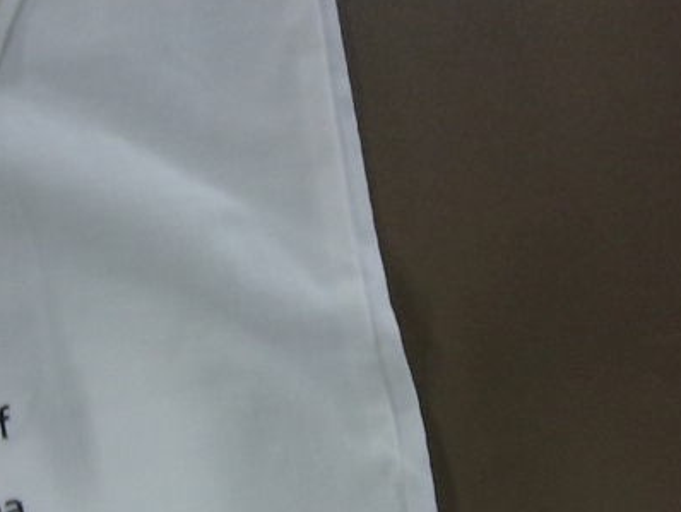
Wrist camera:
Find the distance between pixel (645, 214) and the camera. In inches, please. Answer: 7.7 inches.
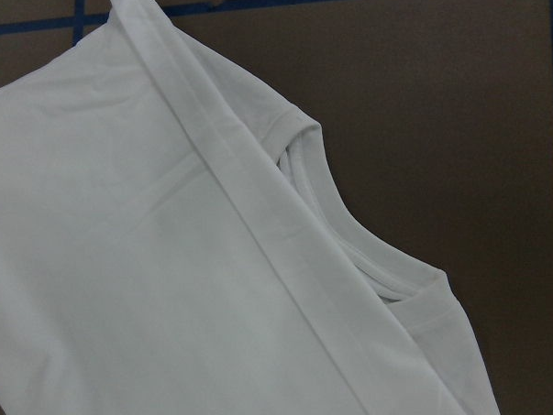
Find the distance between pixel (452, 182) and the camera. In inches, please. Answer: 12.1 inches.
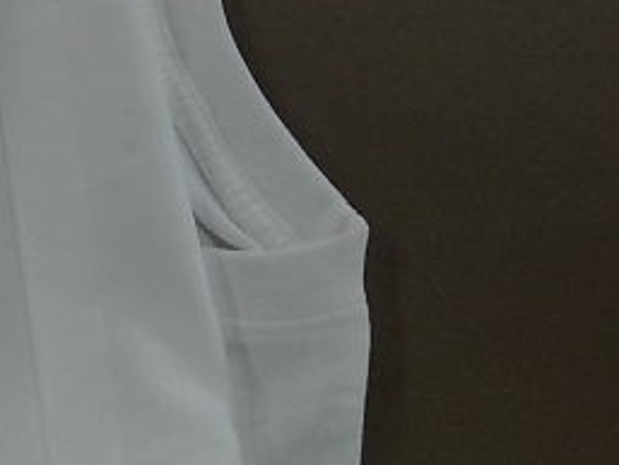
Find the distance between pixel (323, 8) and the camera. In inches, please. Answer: 12.8 inches.
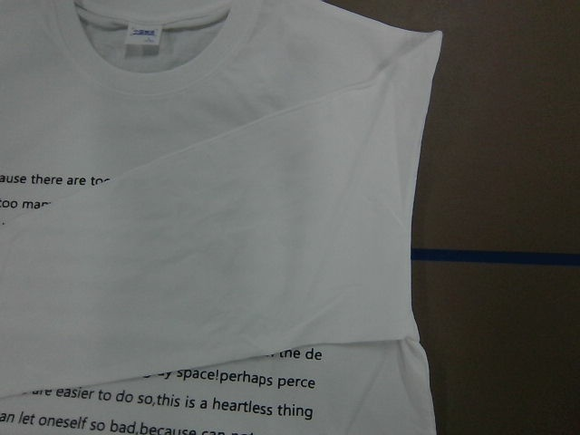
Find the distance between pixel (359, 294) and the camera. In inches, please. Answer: 13.6 inches.
